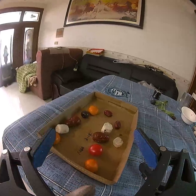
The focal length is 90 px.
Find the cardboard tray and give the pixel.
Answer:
[134, 119]

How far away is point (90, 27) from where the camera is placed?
155.1 centimetres

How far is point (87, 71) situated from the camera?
5.274 ft

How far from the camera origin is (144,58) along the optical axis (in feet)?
4.530

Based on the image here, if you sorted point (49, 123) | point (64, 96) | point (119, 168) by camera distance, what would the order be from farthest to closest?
point (64, 96) > point (49, 123) > point (119, 168)

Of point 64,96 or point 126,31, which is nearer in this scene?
point 64,96

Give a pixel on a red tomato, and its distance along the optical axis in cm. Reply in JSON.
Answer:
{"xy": [95, 149], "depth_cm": 18.3}

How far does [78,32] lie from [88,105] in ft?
6.855

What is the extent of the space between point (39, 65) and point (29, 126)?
4.366 ft

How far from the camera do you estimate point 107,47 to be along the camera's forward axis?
5.261 ft

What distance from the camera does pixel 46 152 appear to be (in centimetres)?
7.2

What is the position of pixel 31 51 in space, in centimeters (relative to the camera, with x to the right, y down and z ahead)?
(-224.7, -164.9, 229.3)

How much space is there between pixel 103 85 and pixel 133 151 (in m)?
0.427

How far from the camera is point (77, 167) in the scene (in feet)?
0.438

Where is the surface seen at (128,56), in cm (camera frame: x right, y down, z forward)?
(55.6, -74.3, 149.7)

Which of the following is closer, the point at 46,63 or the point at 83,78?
the point at 46,63

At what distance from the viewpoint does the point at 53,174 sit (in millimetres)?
117

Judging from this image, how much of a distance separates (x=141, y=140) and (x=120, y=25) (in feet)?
6.190

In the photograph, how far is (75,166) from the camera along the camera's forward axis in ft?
0.447
